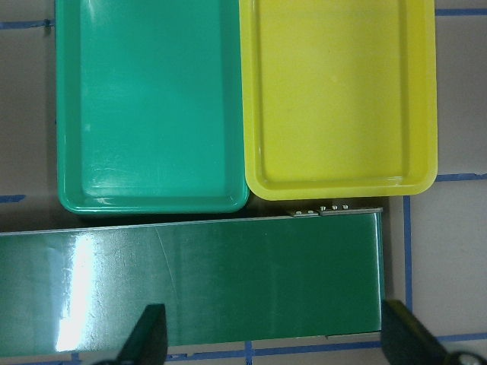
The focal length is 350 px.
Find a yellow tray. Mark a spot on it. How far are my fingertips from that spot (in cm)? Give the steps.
Where the fingertips would meet: pixel (271, 312), depth ≈ 16.0 cm
Yellow tray: pixel (338, 72), depth ≈ 50.4 cm
Ahead = object depth - fingertip depth = 50.4 - 16.0 = 34.4 cm
Right of the fingertips ≈ 12.0 cm
Down from the fingertips ≈ -21.5 cm
Straight-line distance = √(ahead² + right² + down²) = √(34.4² + 12.0² + (-21.5)²) = 42.3 cm
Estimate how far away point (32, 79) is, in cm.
48.7
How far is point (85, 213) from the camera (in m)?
0.471
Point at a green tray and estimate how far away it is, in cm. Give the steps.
Position in the image: (151, 138)
Opposite edges: (57, 107), (240, 105)
Apparent size = √((240 - 57)² + (107 - 105)²) = 183 px
True size ≈ 24.5 cm
Depth = focal length · true size / apparent size = 350 · 24.5 / 183 = 46.9 cm
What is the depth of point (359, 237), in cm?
44.2
